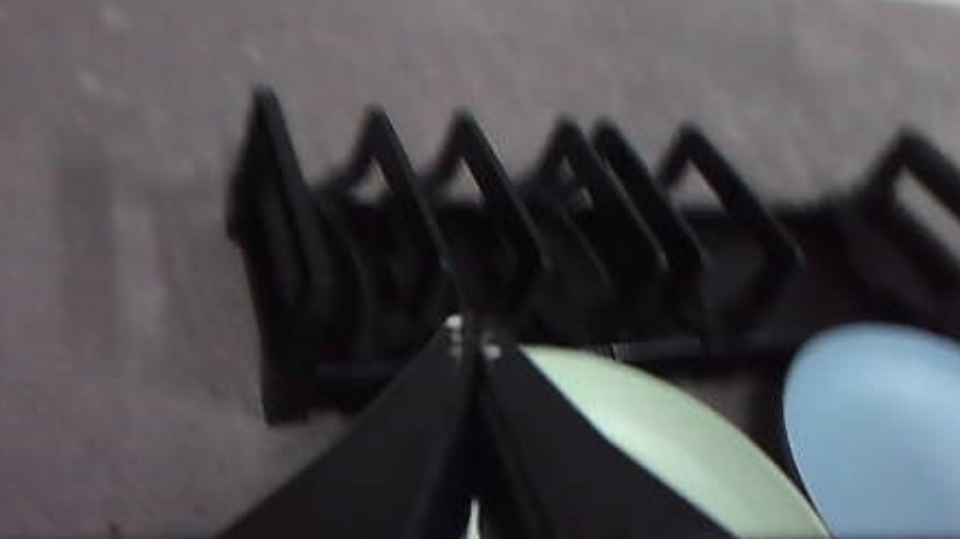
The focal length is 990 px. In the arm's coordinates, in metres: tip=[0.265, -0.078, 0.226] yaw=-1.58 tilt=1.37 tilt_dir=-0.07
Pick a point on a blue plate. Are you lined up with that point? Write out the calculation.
Blue plate: pixel (958, 446)
Spot straight below the gripper: below the image
Error right in the image ≈ 0.300 m
Error up in the image ≈ 0.226 m
Image right, in the arm's axes = (cos(yaw), sin(yaw)) = (cos(-1.58), sin(-1.58)) = (-0.009, -1.000)
Image up, in the arm's axes = (-sin(yaw), cos(yaw)) = (1.000, -0.009)
Move = error right × image right + error up × image up = 0.300 × (-0.009, -1.000) + 0.226 × (1.000, -0.009) = (0.223, -0.302) m
Goal = tip + move = (0.265, -0.078) + (0.223, -0.302) = (0.488, -0.380) m
Distance to move = √(0.223² + (-0.302)²) = 0.375 m
Lined up (within 0.02 m)? 0.375 ≥ 0.02, so no
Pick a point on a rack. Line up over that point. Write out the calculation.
Rack: pixel (631, 252)
Spot straight below the gripper: below the image
Error right in the image ≈ 0.113 m
Error up in the image ≈ 0.235 m
Image right, in the arm's axes = (cos(yaw), sin(yaw)) = (cos(-1.58), sin(-1.58)) = (-0.009, -1.000)
Image up, in the arm's axes = (-sin(yaw), cos(yaw)) = (1.000, -0.009)
Move = error right × image right + error up × image up = 0.113 × (-0.009, -1.000) + 0.235 × (1.000, -0.009) = (0.234, -0.115) m
Goal = tip + move = (0.265, -0.078) + (0.234, -0.115) = (0.499, -0.193) m
Distance to move = √(0.234² + (-0.115)²) = 0.261 m
Already lined up (within 0.02 m)? 0.261 ≥ 0.02, so no
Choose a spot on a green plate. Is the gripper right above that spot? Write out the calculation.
Green plate: pixel (653, 446)
Spot straight below the gripper: below the image
Error right in the image ≈ 0.139 m
Error up in the image ≈ 0.188 m
Image right, in the arm's axes = (cos(yaw), sin(yaw)) = (cos(-1.58), sin(-1.58)) = (-0.009, -1.000)
Image up, in the arm's axes = (-sin(yaw), cos(yaw)) = (1.000, -0.009)
Move = error right × image right + error up × image up = 0.139 × (-0.009, -1.000) + 0.188 × (1.000, -0.009) = (0.187, -0.141) m
Goal = tip + move = (0.265, -0.078) + (0.187, -0.141) = (0.452, -0.219) m
Distance to move = √(0.187² + (-0.141)²) = 0.234 m
Lined up (within 0.02 m)? 0.234 ≥ 0.02, so no
